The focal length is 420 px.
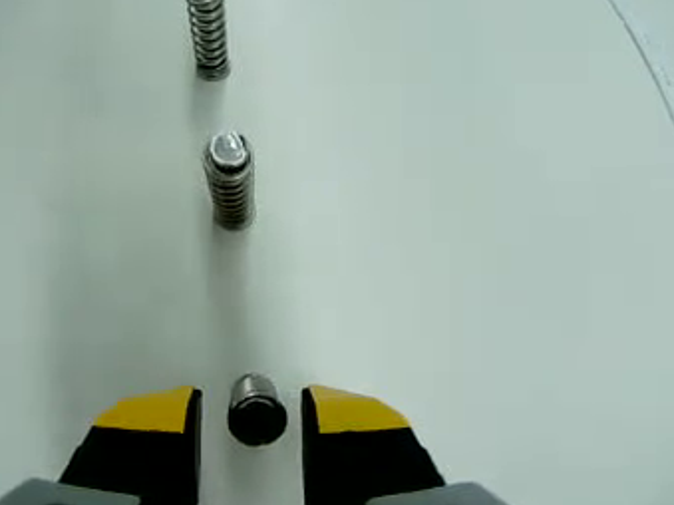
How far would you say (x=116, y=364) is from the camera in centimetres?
14.8

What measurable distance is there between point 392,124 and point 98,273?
15.2 centimetres

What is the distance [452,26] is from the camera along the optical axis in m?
0.224

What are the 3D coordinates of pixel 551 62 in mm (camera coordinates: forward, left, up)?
(236, -152, 118)

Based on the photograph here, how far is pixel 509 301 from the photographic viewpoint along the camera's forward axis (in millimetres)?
189

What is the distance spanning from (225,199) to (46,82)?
13.2cm

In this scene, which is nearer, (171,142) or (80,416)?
(80,416)

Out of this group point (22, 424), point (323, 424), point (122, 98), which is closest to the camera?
point (323, 424)

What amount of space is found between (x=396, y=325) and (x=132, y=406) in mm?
115

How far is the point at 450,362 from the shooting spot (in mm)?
176

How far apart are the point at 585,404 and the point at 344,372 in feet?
0.453

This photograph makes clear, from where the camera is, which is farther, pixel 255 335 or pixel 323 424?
pixel 255 335

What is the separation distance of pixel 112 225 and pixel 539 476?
0.237 m

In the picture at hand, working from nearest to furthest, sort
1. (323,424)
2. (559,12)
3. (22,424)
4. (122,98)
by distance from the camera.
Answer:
1. (323,424)
2. (22,424)
3. (122,98)
4. (559,12)

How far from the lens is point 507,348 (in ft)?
0.603

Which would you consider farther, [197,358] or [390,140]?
[390,140]

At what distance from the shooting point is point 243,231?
0.560ft

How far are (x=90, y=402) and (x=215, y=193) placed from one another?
0.101 metres

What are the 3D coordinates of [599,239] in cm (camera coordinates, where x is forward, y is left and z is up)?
(21.0, -15.4, 0.2)

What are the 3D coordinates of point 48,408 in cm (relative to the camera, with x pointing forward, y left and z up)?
(13.6, 11.4, -7.1)

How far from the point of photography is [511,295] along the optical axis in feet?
0.623

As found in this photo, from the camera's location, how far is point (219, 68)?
17.9cm

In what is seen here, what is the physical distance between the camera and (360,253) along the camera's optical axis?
0.179 metres
